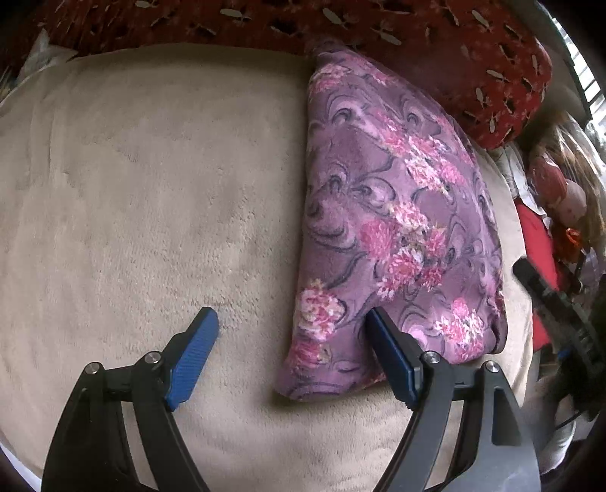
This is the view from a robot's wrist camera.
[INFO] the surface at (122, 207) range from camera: 10.9 cm
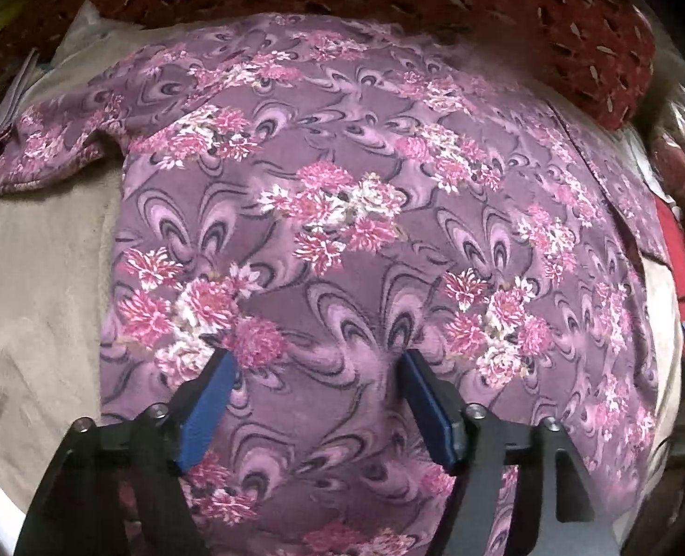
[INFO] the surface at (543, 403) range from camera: 12.1 cm
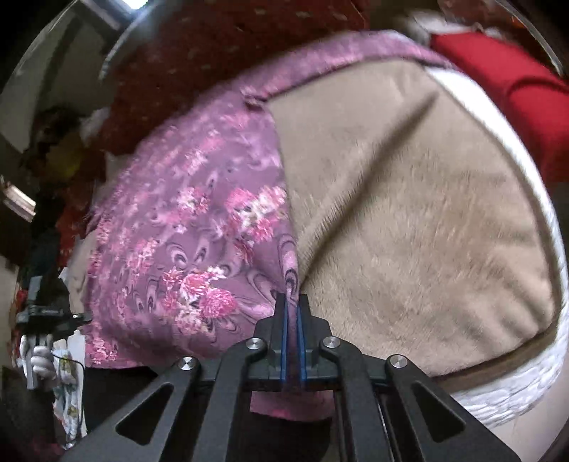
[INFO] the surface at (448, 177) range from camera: 10.7 cm
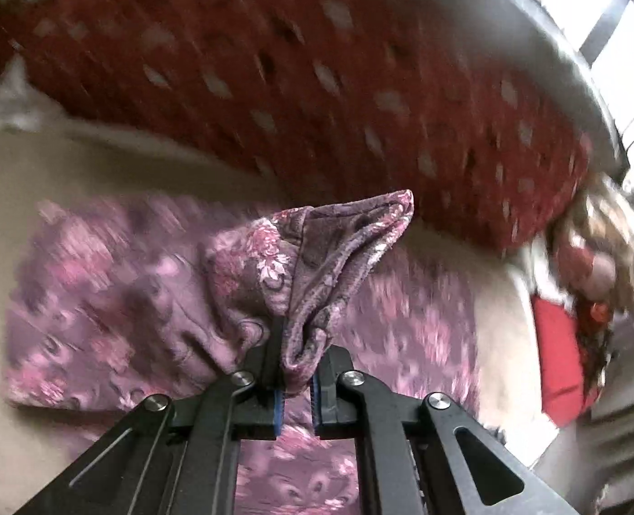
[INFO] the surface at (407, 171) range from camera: 37.5 cm
